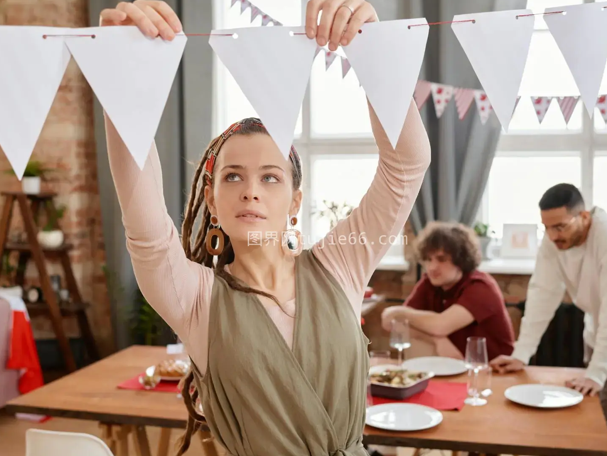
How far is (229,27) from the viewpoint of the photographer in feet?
16.2

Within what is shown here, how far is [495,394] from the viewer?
7.51 feet

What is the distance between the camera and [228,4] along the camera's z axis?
4.87 m

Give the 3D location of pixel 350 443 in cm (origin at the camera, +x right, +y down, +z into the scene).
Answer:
(8, 37, 118)

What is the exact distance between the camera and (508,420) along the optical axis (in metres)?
2.03

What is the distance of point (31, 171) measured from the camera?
4683 millimetres

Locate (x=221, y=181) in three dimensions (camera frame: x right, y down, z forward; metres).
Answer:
(-0.14, -0.08, 1.19)

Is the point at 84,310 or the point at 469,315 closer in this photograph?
the point at 469,315

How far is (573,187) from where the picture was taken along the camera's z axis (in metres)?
2.68

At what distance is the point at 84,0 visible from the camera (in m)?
4.89

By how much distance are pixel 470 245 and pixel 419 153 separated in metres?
1.92

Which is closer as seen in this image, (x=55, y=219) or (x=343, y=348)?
(x=343, y=348)

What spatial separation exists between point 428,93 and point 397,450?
7.15 ft

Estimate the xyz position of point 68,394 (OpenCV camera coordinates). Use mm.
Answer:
(-809, 573, 2372)

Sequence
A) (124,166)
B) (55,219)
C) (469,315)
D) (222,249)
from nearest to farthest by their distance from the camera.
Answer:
1. (124,166)
2. (222,249)
3. (469,315)
4. (55,219)

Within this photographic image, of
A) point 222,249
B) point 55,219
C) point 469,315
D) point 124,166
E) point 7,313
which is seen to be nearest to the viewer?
point 124,166

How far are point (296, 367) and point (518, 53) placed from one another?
0.64 metres

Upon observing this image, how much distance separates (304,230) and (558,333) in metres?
1.83

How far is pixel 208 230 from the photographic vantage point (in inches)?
53.4

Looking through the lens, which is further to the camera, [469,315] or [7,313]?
[7,313]

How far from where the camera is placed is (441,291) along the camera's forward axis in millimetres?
3197

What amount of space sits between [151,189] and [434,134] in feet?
11.6

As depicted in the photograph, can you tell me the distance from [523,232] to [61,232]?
314cm
